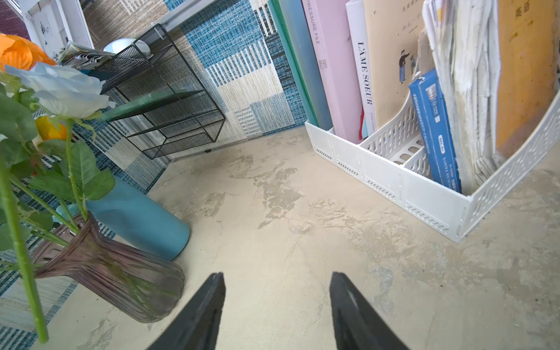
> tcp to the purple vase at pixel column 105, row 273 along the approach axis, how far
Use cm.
14.7 centimeters
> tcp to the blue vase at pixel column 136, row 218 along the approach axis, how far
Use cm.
25.8 centimeters
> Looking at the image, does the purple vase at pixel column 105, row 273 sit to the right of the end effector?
No
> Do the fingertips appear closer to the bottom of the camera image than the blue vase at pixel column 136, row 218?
Yes
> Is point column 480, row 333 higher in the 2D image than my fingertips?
No
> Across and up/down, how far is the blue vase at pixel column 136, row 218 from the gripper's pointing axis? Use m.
0.290 meters left, 0.169 meters down
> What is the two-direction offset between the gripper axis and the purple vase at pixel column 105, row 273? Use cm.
27.2 centimeters left, 18.2 centimeters down
